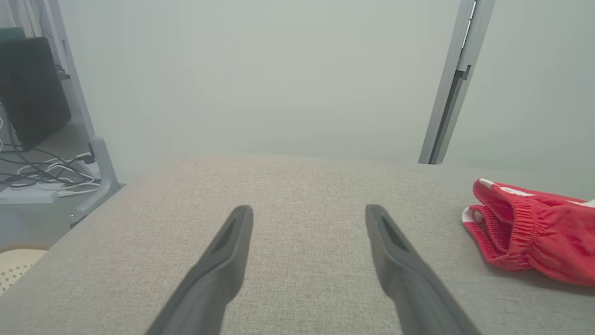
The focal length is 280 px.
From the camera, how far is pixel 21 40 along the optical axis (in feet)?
3.629

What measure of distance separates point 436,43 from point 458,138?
0.803 ft

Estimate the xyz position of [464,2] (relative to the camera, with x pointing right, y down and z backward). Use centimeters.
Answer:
(34.6, -34.2, -57.1)

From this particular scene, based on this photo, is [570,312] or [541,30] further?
[541,30]

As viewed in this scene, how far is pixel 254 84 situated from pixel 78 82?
1.394 ft

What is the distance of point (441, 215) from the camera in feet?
1.028

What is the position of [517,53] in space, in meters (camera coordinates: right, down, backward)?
(0.484, -0.252, -0.596)

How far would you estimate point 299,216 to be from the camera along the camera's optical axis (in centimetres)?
31.2

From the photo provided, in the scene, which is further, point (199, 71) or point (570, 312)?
point (199, 71)

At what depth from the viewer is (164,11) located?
61.8 cm

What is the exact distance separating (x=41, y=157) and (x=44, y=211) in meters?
0.444

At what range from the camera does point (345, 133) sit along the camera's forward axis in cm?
72.8

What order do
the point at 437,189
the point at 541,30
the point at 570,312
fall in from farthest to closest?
1. the point at 541,30
2. the point at 437,189
3. the point at 570,312

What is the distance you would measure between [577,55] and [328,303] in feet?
2.541

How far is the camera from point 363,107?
69.1cm

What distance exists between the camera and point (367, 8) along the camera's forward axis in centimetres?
59.1

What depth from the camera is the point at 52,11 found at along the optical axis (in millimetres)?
622

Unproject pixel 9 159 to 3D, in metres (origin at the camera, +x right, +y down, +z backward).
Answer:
(-1.192, -0.035, -1.196)

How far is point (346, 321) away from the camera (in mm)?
204

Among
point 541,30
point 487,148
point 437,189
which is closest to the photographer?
point 437,189

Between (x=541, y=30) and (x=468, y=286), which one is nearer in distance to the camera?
(x=468, y=286)

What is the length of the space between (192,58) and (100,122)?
31.4 cm

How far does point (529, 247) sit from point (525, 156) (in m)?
0.629
